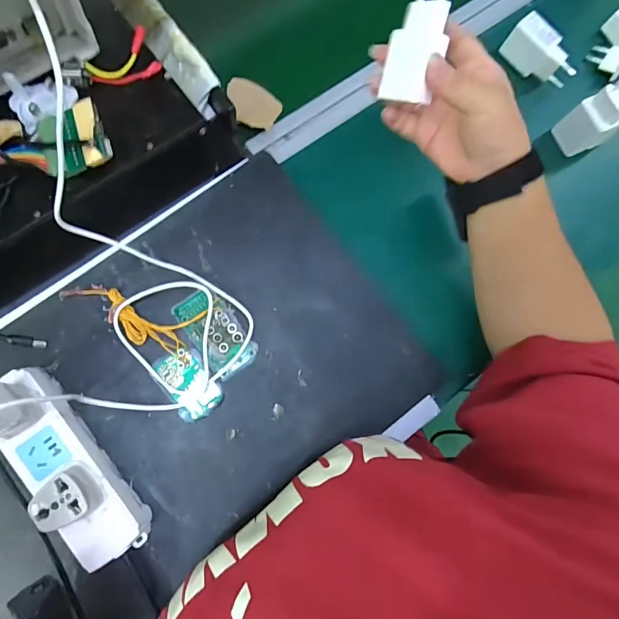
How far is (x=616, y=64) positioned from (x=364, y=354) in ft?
1.48

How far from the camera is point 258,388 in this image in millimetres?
374

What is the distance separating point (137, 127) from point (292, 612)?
346 mm

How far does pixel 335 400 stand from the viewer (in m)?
0.38

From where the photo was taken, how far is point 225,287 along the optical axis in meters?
0.39

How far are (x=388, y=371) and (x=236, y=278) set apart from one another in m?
0.17

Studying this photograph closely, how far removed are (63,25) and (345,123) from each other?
0.855 ft

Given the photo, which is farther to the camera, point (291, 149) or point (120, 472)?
point (291, 149)

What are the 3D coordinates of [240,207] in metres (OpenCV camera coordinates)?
(-0.072, -0.101, 0.408)

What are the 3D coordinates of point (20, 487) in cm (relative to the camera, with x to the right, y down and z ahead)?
(-23.4, 14.3, 29.6)

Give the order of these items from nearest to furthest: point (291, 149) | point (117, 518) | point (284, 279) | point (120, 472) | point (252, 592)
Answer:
1. point (252, 592)
2. point (117, 518)
3. point (120, 472)
4. point (284, 279)
5. point (291, 149)

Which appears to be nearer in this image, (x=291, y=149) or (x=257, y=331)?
(x=257, y=331)

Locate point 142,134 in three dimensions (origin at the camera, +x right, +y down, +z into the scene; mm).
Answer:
(-132, -136, 314)

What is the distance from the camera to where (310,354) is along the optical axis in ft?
1.28

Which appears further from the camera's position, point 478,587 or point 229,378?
point 229,378

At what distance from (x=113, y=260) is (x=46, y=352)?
0.342 feet

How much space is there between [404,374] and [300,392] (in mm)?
105

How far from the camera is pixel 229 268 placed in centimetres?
39.5

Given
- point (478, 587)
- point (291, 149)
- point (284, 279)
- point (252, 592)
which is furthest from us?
point (291, 149)

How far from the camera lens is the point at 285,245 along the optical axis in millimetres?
406

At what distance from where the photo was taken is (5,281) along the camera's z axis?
32.7 centimetres

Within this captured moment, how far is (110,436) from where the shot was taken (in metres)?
0.34

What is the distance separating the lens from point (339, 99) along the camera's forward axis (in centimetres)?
44.2
